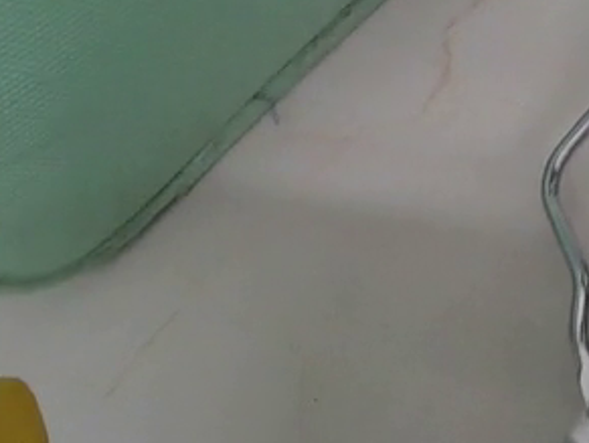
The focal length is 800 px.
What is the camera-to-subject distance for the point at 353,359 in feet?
0.65

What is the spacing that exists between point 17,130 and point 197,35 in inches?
1.85

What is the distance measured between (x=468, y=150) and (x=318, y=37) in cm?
5.8

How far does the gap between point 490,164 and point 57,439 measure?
0.13 metres

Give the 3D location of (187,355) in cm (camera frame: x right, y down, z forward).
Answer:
(-2.6, 3.3, 21.2)

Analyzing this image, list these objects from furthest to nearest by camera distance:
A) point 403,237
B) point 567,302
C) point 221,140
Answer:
point 221,140 > point 403,237 > point 567,302

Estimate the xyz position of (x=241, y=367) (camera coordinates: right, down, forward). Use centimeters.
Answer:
(-1.2, 3.5, 20.5)

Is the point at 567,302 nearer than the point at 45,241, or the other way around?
the point at 567,302

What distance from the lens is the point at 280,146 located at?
23.2 centimetres

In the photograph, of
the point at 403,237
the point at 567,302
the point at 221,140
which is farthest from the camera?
the point at 221,140

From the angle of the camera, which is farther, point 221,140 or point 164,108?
point 221,140

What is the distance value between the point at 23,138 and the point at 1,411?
0.10 metres

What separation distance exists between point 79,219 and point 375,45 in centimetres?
9.7

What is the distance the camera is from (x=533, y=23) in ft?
0.74

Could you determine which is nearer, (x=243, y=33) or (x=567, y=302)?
(x=567, y=302)

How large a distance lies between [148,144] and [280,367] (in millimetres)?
65

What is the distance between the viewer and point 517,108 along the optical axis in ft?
0.70

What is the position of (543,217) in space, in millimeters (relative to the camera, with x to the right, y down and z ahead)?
(63, -1, 197)

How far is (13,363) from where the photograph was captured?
0.23 metres

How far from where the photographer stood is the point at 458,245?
201 mm

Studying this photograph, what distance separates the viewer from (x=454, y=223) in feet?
0.67

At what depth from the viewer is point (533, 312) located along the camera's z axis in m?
0.19

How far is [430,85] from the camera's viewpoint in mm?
226
